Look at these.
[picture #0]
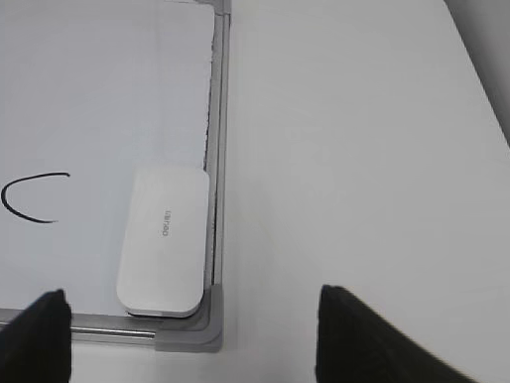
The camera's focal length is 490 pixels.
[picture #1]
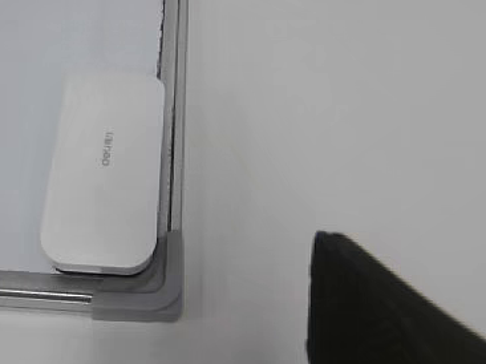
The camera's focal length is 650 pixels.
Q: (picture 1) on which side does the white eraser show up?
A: left
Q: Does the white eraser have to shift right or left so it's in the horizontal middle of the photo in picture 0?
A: right
